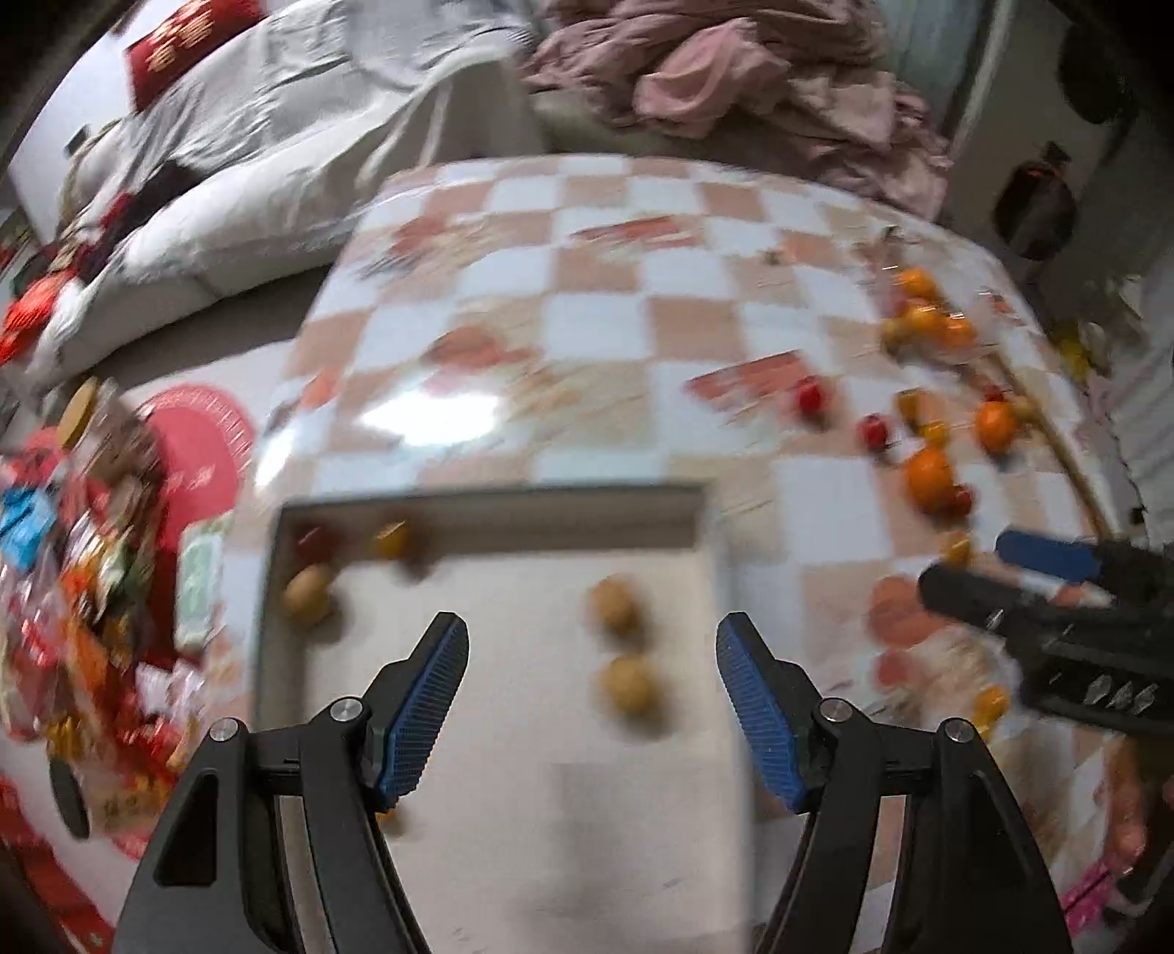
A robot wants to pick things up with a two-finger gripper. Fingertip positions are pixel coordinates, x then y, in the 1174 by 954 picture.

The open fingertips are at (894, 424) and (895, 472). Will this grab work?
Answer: No

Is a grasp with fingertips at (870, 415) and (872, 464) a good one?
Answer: Yes

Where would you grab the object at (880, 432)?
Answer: [[868, 476], [869, 404]]

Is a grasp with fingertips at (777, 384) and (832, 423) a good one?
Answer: Yes

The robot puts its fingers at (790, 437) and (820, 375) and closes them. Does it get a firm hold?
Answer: Yes

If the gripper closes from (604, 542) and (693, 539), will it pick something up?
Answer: No

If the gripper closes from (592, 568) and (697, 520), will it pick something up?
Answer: No

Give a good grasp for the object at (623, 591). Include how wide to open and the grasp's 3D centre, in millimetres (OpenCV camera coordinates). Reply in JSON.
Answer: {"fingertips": [[566, 594], [659, 622]], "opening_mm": 44, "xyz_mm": [9, 48, 197]}

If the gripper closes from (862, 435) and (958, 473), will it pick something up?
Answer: No

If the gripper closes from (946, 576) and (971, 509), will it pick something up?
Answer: No

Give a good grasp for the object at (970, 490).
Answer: [[888, 473], [978, 511]]

